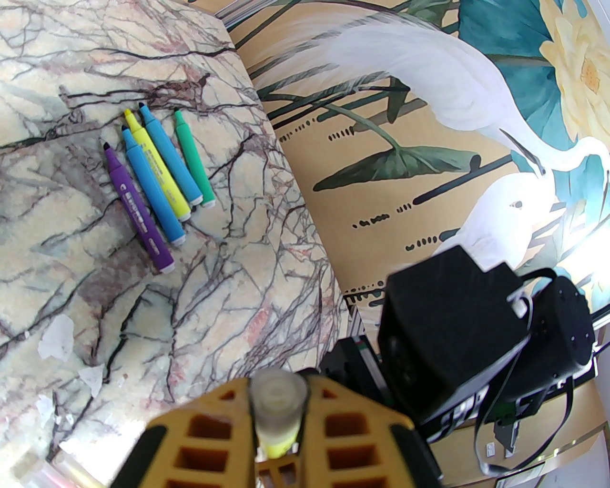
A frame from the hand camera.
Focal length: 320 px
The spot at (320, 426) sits 6.3 centimetres from the camera.
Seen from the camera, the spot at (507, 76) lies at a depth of 44.1 centimetres.
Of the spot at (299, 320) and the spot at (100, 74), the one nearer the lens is the spot at (100, 74).
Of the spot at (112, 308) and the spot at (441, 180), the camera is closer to the spot at (112, 308).
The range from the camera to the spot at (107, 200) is 23.0 centimetres.
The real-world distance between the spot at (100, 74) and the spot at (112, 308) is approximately 21.9 centimetres.
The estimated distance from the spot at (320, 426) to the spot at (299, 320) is 40.4 centimetres.
